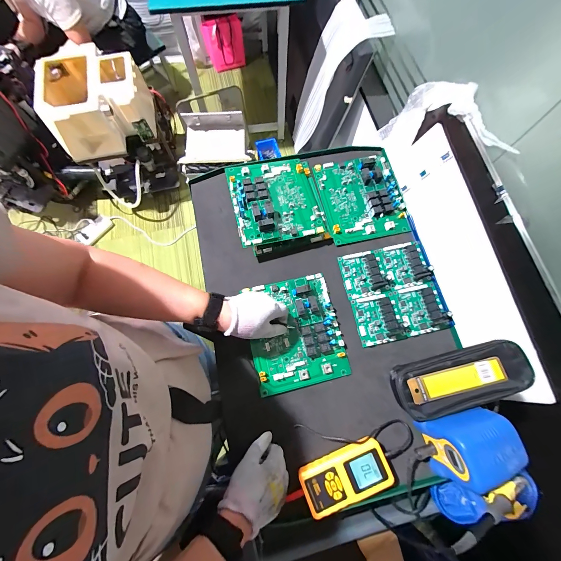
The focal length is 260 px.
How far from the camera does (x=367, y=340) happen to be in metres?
0.50

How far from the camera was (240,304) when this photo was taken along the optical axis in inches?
16.43

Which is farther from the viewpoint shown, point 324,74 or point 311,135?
point 311,135

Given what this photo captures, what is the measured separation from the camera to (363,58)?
101.6cm

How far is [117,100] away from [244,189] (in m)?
0.97

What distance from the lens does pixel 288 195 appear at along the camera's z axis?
1.823ft

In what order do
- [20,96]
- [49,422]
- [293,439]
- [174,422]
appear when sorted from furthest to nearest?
1. [20,96]
2. [293,439]
3. [174,422]
4. [49,422]

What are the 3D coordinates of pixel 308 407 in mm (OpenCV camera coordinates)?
(50, 230, 472)

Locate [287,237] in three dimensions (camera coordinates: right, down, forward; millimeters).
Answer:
(14, -86, 521)

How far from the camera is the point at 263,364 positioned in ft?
1.57

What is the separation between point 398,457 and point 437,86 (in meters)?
1.01

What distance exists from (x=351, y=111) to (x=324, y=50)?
0.940 feet

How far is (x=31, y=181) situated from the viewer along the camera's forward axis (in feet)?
4.17

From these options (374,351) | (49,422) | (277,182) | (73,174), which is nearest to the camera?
(49,422)

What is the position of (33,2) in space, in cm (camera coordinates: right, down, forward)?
(-107.2, -120.4, 112.8)

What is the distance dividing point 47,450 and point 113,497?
0.207 feet

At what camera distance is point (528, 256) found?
0.66 meters

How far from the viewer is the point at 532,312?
2.188 feet

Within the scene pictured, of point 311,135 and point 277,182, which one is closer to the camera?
point 277,182

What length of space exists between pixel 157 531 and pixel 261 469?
0.15 m

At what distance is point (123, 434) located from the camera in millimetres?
211

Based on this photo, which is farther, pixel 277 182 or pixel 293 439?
pixel 277 182

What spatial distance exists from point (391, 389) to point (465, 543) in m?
0.20
